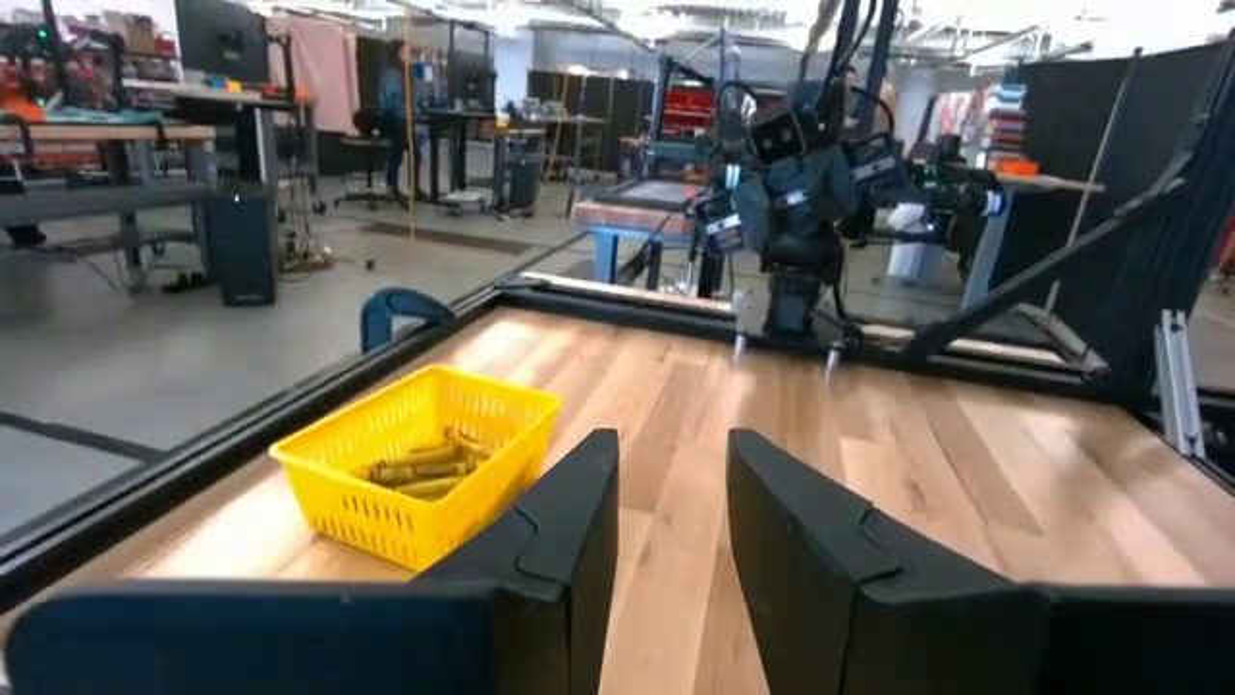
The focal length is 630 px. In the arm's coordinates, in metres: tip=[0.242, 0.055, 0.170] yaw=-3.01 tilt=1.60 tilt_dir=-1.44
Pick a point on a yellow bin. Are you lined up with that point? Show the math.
Yellow bin: at (410, 529)
Going straight down, the gripper lands: below the image
Offset right in the image ≈ -0.111 m
Offset up in the image ≈ 0.180 m
Image right, in the arm's axes = (cos(yaw), sin(yaw)) = (cos(-3.01), sin(-3.01)) = (-0.991, -0.131)
Image up, in the arm's axes = (-sin(yaw), cos(yaw)) = (0.131, -0.991)
Move = offset right × image right + offset up × image up = -0.111 × (-0.991, -0.131) + 0.180 × (0.131, -0.991) = (0.134, -0.164) m
Target = tip + move = (0.242, 0.055) + (0.134, -0.164) = (0.376, -0.109) m
Distance to move = √(0.134² + (-0.164)²) = 0.212 m
Lined up (within 0.02 m)? 0.212 ≥ 0.02, so no
